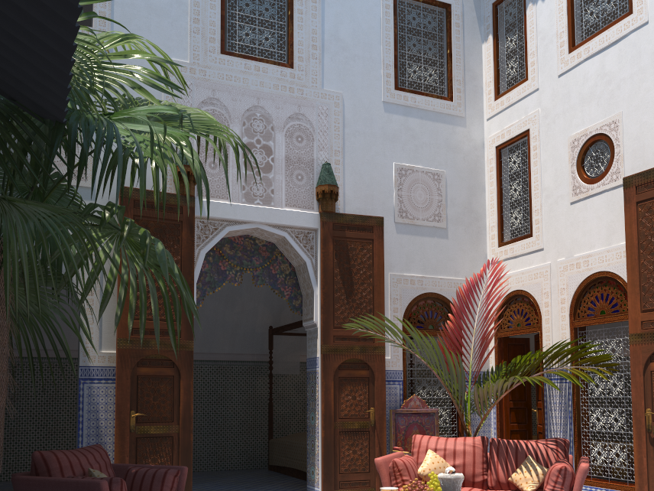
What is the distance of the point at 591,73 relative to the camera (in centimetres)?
556

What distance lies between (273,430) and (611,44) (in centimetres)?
524

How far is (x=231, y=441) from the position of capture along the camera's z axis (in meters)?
7.85

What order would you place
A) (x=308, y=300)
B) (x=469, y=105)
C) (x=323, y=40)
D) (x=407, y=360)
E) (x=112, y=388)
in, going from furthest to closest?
(x=407, y=360), (x=469, y=105), (x=323, y=40), (x=308, y=300), (x=112, y=388)

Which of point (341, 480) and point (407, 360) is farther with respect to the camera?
point (407, 360)

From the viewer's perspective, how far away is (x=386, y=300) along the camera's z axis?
19.5 feet

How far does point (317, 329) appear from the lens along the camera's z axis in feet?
18.5

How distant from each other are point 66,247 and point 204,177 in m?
1.35

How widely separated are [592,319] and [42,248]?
4.11 metres

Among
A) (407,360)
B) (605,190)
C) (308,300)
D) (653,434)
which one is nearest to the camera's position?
(653,434)

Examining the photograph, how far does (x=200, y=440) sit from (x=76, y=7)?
6.35 m

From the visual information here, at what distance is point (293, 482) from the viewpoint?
656 centimetres

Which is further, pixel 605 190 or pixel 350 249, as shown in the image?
pixel 350 249

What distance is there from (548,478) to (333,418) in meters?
1.95

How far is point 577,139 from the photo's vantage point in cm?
560

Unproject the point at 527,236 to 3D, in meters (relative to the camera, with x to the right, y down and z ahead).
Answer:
(1.77, -0.07, 6.01)

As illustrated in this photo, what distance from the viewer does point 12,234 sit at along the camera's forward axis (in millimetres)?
2696

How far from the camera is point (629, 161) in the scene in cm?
509

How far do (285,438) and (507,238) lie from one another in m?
3.27

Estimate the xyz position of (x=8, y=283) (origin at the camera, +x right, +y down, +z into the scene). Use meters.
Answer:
(-1.24, 0.15, 2.60)

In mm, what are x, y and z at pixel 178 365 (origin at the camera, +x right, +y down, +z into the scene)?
(-1127, 906, 4990)

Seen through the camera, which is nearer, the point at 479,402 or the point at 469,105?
the point at 479,402

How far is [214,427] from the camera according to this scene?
7.80 m
